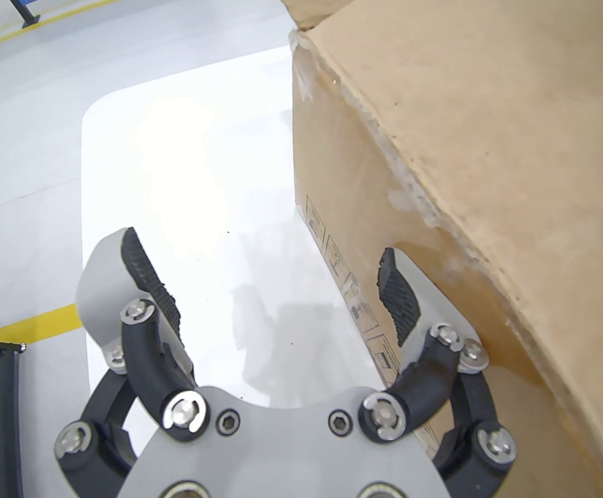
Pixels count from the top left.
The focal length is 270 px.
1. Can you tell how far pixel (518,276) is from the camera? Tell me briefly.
I'd estimate 8.0 cm.
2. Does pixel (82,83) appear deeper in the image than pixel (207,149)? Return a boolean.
true
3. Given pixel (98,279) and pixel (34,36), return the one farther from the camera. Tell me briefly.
Pixel (34,36) is further.
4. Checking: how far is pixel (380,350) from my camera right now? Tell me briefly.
Roughly 19.4 cm.
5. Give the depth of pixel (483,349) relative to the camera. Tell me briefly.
About 8.8 cm from the camera.
